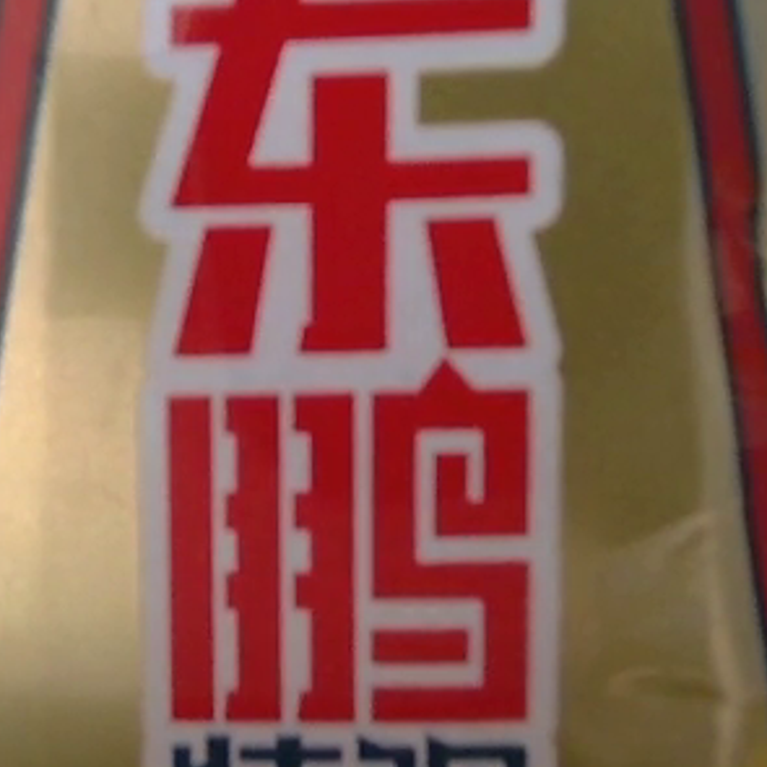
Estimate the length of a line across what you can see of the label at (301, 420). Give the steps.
Real size ≈ 2.0 cm
Edges: (143, 420), (559, 422)
Size in the image = √((559 - 143)² + (422 - 420)²) = 416 px
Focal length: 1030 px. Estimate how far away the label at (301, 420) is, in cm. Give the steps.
Depth = focal length · real size / size in the image = 1030 · 2.0 / 416 = 5.0 cm
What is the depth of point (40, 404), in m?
0.051
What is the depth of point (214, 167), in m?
0.050
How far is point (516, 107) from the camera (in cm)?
4.8
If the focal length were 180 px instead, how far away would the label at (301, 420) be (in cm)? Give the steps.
Depth = focal length · real size / size in the image = 180 · 2.0 / 416 = 0.9 cm
